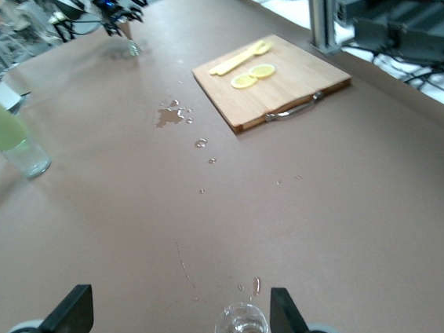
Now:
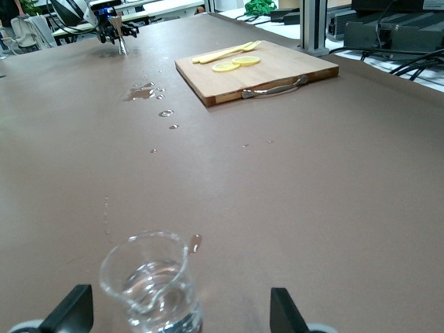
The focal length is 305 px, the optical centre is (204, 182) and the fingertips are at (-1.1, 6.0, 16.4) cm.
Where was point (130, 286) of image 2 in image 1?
out of view
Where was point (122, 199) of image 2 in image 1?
[190, 245]
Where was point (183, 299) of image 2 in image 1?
out of view
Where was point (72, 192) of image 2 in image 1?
[147, 239]
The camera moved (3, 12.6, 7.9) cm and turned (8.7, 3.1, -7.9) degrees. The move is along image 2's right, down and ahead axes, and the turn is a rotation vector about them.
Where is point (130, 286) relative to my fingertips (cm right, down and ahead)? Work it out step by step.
Same point in image 1: out of view, so can't triangulate
Estimated depth ≈ 20.4 cm
Right of the camera = (x − centre x) × depth ÷ focal length = (130 − 204) × 20.4 ÷ 305 = -4.9 cm
Down from the camera = (y − centre y) × depth ÷ focal length = (286 − 182) × 20.4 ÷ 305 = 7.0 cm
From the fingertips = (right, down, depth) − fingertips = (-4.9, 7.0, 20.4) − (-1.1, 6.0, 16.4) = (-3.8, 1.0, 4.0) cm
Is that point where the fingertips would close? no
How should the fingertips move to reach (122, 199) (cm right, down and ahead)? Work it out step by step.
Same point in image 1: (190, 245)
Lens distortion: small
Corrected for the turn = (190, 245) rotated by (-8.7, -3.1, 7.9) degrees = (160, 292)
Shift in y = 292 − 199 = 93 px
Pixels from centre = 292 − 182 = 110 px
Depth = (focal length × move down − pixels from centre × move ahead) ÷ shift = (305 × 12.6 − 110 × 7.9) ÷ 93 = (3843 − 869) ÷ 93 = 2974 ÷ 93 = 32.0 cm
Right of the camera = (x − centre x) × depth ÷ focal length = (122 − 204) × 32.0 ÷ 305 = -8.6 cm
Down from the camera = (y − centre y) × depth ÷ focal length = (199 − 182) × 32.0 ÷ 305 = 1.8 cm
From the fingertips = (right, down, depth) − fingertips = (-8.6, 1.8, 32.0) − (-1.1, 6.0, 16.4) = (-7.5, -4.2, 15.6) cm
Is that point where the fingertips would close? no
